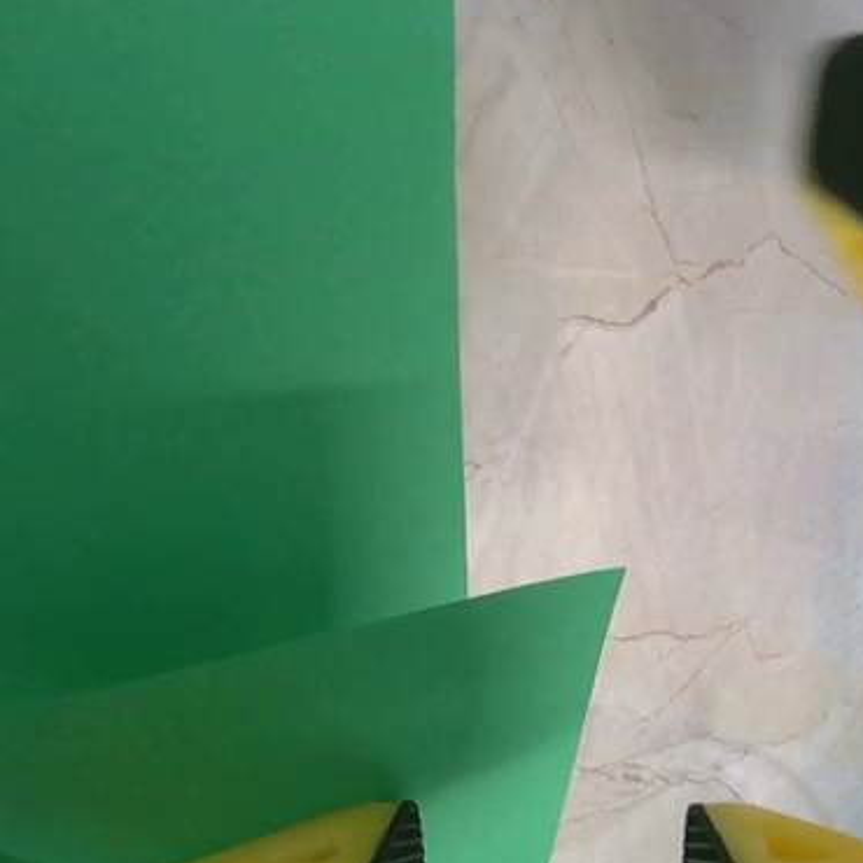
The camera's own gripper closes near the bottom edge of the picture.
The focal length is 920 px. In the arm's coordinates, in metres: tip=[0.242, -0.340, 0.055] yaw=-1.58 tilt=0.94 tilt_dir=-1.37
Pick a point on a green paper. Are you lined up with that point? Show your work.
Green paper: pixel (451, 705)
Spot straight below the gripper: (354, 758)
Error right in the image ~ 0.017 m
Error up in the image ~ -0.001 m
Image right, in the arm's axes = (cos(yaw), sin(yaw)) = (cos(-1.58), sin(-1.58)) = (-0.009, -1.000)
Image up, in the arm's axes = (-sin(yaw), cos(yaw)) = (1.000, -0.009)
Move = error right * image right + error up * image up = 0.017 * (-0.009, -1.000) + (-0.001) * (1.000, -0.009) = (-0.001, -0.017) m
New position = tip + move = (0.242, -0.340) + (-0.001, -0.017) = (0.241, -0.357) m
Distance to move = sqrt((-0.001)**2 + (-0.017)**2) = 0.017 m
Lined up (within 0.02 m)? 0.017 < 0.02, so yes
